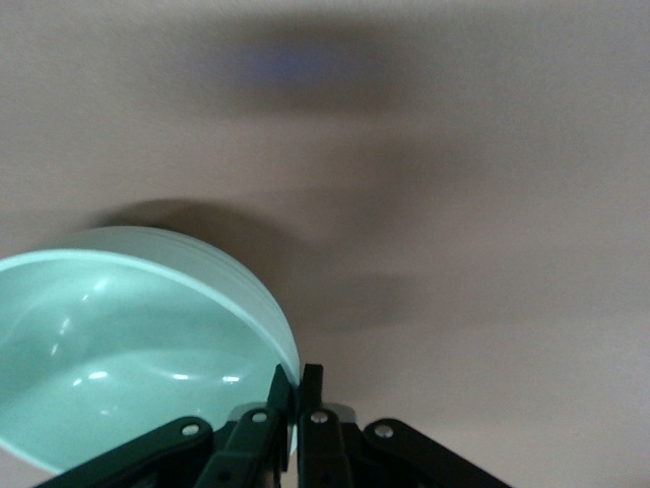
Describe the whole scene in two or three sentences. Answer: Two black gripper fingers with silver screws reach in from the bottom and pinch the rim of a glossy mint-green bowl, which is partly cut off by the left edge. Behind it is a plain beige-grey surface with soft, dark shadows. Near the top there is a blurry dark patch with a bluish tint in its middle.
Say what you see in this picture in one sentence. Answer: A black gripper is pinching the rim of a shiny mint-green bowl in front of a plain, pale surface.
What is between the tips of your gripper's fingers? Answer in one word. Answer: Bowl
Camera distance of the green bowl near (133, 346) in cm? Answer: 18.6
